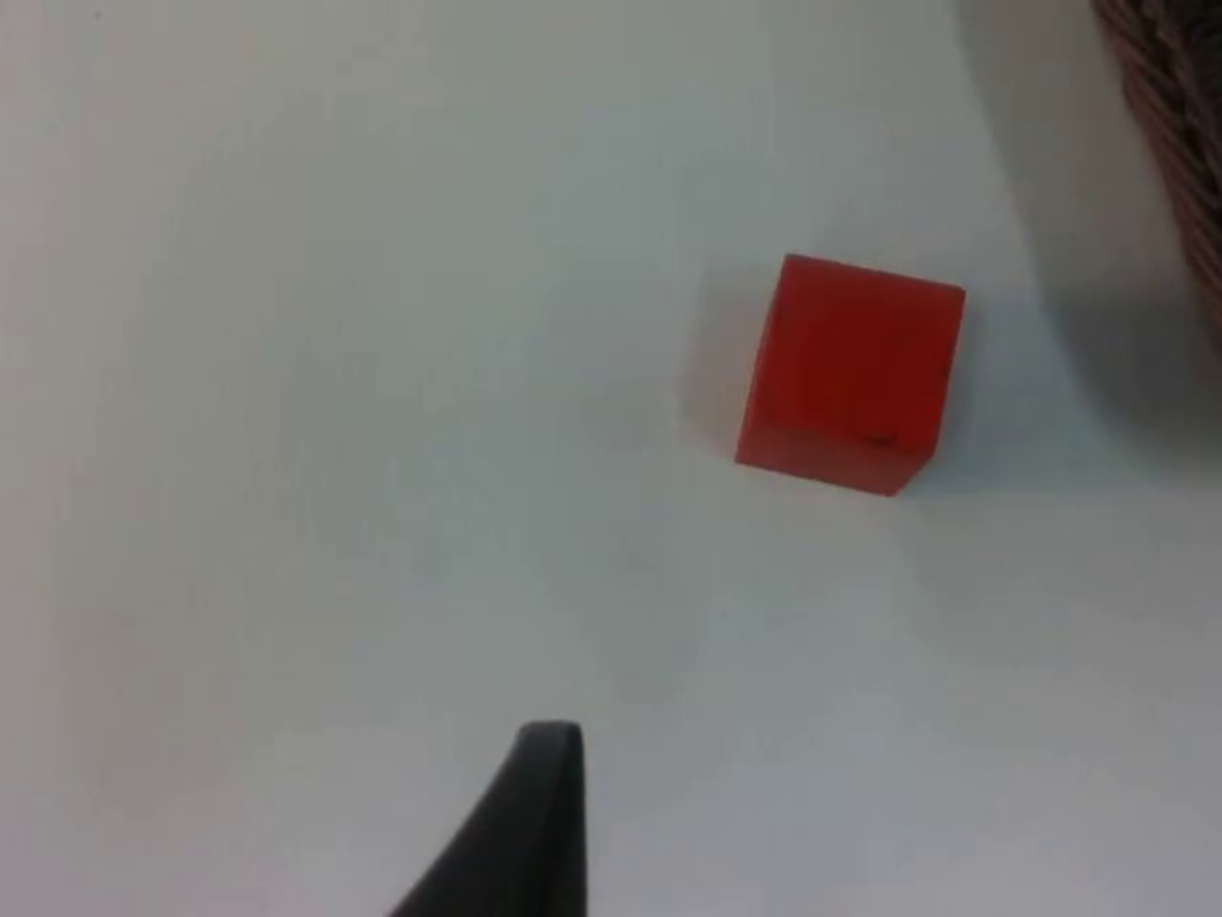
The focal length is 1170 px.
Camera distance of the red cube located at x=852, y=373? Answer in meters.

0.312 meters

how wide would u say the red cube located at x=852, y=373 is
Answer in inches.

2.0 inches

